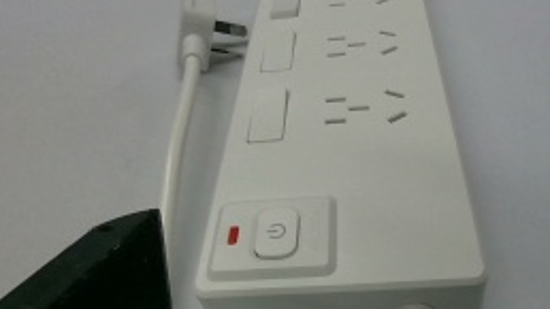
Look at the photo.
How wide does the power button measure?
1.2 cm
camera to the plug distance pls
22.9 cm
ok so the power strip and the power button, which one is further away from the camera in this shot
The power strip
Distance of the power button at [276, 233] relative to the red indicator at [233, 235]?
1.4 cm
